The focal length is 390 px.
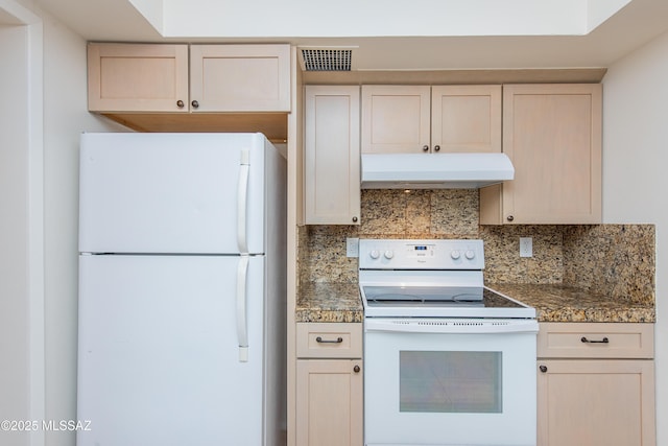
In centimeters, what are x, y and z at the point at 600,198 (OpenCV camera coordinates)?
(140, -13, 203)

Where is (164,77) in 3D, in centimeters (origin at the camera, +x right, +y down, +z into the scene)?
(-75, -64, 172)

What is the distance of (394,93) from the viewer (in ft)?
6.73

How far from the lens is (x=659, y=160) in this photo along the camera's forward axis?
5.42ft

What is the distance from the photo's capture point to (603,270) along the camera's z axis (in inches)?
79.4

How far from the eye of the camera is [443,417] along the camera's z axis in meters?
1.70

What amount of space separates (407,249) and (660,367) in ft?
4.09

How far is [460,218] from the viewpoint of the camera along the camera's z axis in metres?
2.35

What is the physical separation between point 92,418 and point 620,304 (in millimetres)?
2308

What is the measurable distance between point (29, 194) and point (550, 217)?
2.33m

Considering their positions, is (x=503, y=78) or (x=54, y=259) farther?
(x=503, y=78)

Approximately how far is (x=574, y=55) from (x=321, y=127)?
4.13 ft

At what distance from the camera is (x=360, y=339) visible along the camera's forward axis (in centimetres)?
173

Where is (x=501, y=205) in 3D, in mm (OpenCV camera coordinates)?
(895, -95, 2068)

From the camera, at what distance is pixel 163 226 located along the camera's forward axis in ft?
4.91

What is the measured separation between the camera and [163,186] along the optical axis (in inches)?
58.8

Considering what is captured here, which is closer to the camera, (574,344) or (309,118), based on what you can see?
(574,344)

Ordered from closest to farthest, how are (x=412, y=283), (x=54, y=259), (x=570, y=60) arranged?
(x=54, y=259), (x=570, y=60), (x=412, y=283)

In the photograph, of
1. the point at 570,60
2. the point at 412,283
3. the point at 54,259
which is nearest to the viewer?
the point at 54,259

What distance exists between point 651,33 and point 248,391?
2.21 meters

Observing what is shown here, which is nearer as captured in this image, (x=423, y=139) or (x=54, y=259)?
(x=54, y=259)

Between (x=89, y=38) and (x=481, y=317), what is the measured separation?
2091 mm

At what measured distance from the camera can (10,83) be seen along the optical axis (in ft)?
4.47
